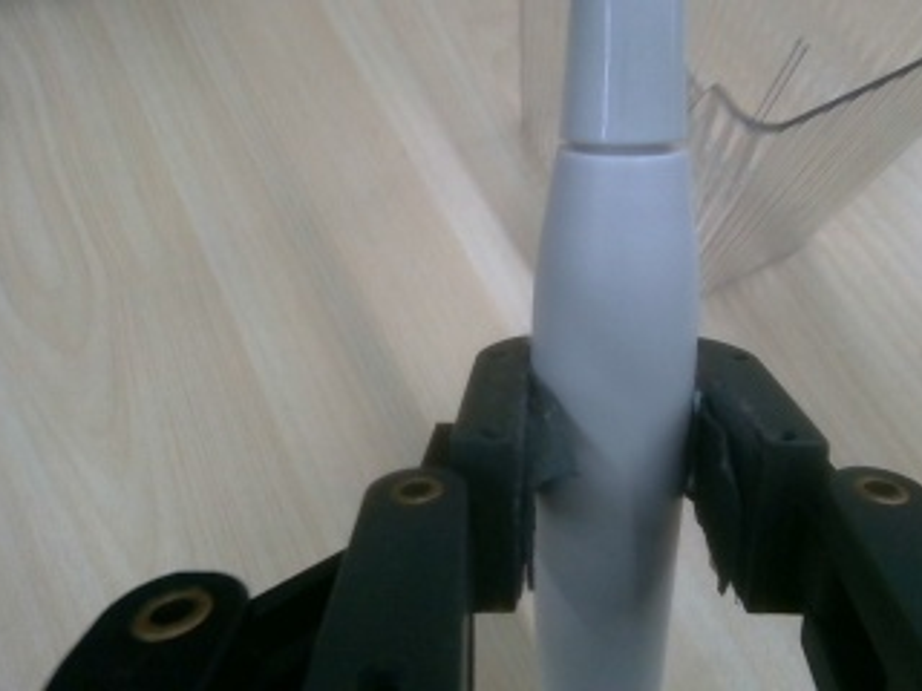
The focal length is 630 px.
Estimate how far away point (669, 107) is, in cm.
7.9
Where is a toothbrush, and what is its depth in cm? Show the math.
Location: (615, 309)
Opposite edges: (534, 345), (695, 345)
Span in pixels = 695 - 534 = 161 px
Actual span ~ 2.3 cm
Depth = focal length * actual span / span in pixels = 630 * 2.3 / 161 = 9.0 cm
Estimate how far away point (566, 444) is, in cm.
8.9
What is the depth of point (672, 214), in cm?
8.2
